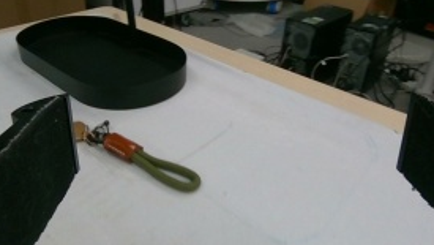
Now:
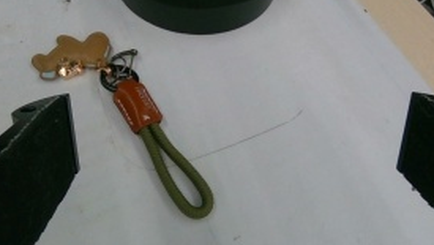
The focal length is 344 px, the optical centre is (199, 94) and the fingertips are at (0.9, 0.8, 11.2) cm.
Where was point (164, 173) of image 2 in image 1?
[158, 173]
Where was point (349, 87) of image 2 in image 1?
[255, 106]
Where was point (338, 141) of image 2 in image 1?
[261, 130]
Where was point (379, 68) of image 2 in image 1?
[268, 93]
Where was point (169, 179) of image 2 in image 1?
[162, 175]
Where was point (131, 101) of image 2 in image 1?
[118, 143]
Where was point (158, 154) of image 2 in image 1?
[150, 164]
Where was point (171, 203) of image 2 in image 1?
[170, 189]
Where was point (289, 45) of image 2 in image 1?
[207, 97]
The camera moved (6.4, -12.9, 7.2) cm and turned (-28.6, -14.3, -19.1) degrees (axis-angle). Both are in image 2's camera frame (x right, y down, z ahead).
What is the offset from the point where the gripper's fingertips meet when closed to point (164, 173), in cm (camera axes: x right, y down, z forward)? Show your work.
In image 1: (158, 173)
Lens distortion: small
Corrected for the turn = (158, 173) rotated by (28.6, 14.3, 19.1) degrees = (250, -4)
Disparity in y = -4 - 173 = -177 px
Pixels from centre = -4 - 94 = -98 px
Depth = (focal length · move down - pixels from centre · move ahead) / disparity = (344 · (-12.9) - (-98) · 7.2) / (-177) = (-4437.6 - (-705.6)) / (-177) = -3732 / (-177) = 21.1 cm
Right of the camera = (x - centre x) · depth / focal length = (164 - 199) · 21.1 / 344 = -2.1 cm
Down from the camera = (y - centre y) · depth / focal length = (173 - 94) · 21.1 / 344 = 4.8 cm
Offset = (right, down, depth) - fingertips = (-2.1, 4.8, 21.1) - (0.9, 0.8, 11.2) = (-3.0, 4.0, 9.9) cm
Would the fingertips close on that exact spot? no
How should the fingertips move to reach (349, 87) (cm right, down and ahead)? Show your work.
In image 1: (255, 106)
Lens distortion: small
Corrected for the turn = (255, 106) rotated by (28.6, 14.3, 19.1) degrees = (384, -43)
Disparity in y = -43 - 87 = -130 px
Pixels from centre = -43 - 94 = -137 px
Depth = (focal length · move down - pixels from centre · move ahead) / disparity = (344 · (-12.9) - (-137) · 7.2) / (-130) = (-4437.6 - (-986.4)) / (-130) = -3451.2 / (-130) = 26.5 cm
Right of the camera = (x - centre x) · depth / focal length = (349 - 199) · 26.5 / 344 = 11.6 cm
Down from the camera = (y - centre y) · depth / focal length = (87 - 94) · 26.5 / 344 = -0.5 cm
Offset = (right, down, depth) - fingertips = (11.6, -0.5, 26.5) - (0.9, 0.8, 11.2) = (10.7, -1.3, 15.3) cm
Would the fingertips close on that exact spot? no
